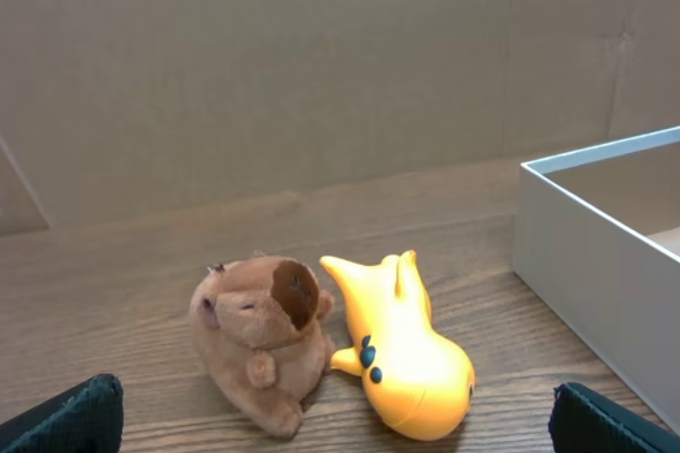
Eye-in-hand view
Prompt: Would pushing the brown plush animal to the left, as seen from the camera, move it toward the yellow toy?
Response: no

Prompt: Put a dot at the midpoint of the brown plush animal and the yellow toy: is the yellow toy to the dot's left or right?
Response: right

